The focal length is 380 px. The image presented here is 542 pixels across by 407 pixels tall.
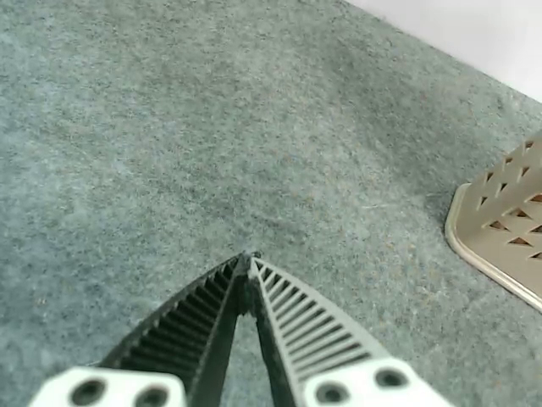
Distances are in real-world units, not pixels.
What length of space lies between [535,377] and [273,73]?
0.262 m

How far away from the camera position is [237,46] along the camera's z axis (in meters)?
0.297

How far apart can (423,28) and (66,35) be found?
0.337 meters

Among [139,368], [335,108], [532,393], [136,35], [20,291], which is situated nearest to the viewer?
[139,368]

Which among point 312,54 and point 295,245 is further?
point 312,54

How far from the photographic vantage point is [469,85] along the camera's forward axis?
382 millimetres

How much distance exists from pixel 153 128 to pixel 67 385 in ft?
0.591

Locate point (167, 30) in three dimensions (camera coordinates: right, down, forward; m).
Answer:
(-0.074, -0.125, 0.279)

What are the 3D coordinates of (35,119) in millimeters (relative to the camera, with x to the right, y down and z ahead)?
(-125, -45, 206)

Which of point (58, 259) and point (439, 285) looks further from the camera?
point (439, 285)

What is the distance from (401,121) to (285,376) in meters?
0.276

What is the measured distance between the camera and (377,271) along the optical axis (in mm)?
225

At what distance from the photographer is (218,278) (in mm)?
118

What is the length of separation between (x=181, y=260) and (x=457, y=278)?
0.564ft

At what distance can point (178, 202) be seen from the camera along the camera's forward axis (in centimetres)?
20.6

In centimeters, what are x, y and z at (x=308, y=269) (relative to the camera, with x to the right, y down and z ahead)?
(2.2, 3.6, 21.2)

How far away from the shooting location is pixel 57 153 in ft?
0.655

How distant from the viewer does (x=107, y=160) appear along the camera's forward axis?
0.206m

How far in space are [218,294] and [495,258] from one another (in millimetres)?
207

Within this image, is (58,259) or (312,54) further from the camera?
(312,54)

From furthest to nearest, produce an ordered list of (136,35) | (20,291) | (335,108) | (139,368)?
1. (335,108)
2. (136,35)
3. (20,291)
4. (139,368)

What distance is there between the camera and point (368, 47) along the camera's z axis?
0.358 metres

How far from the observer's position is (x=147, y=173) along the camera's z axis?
0.210 meters
